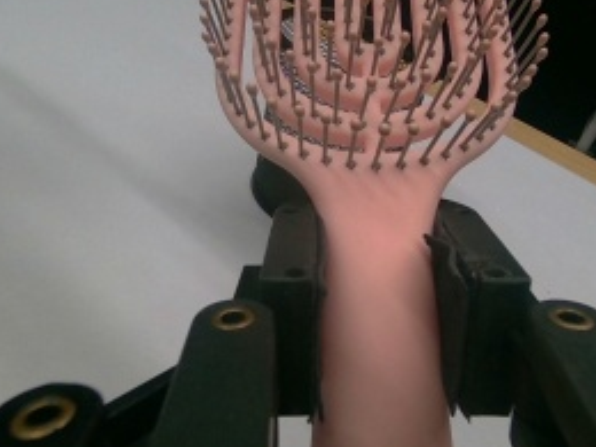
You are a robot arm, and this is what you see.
Length of the straight line joining pixel (104, 175) and pixel (56, 99) (cm)? Answer in JSON. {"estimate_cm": 8.8}
I want to know how far pixel (370, 319) is from the camera. Use cm. Answer in JSON. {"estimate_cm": 8.4}
Of pixel (56, 99) and pixel (104, 175), which sits deeper in the scene? Answer in JSON. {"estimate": "pixel (56, 99)"}
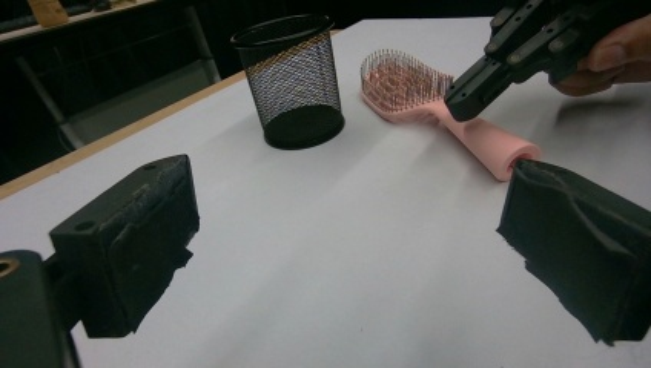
Length of the straight line joining pixel (404, 141) and pixel (120, 95) (cm)? Answer in JSON. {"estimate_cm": 170.1}
I want to know how far pixel (404, 141) is from the camera. Use cm. Answer in JSON. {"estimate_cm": 29.3}
Of pixel (28, 276) and pixel (120, 95), which sits deeper in the scene? Answer in JSON. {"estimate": "pixel (120, 95)"}
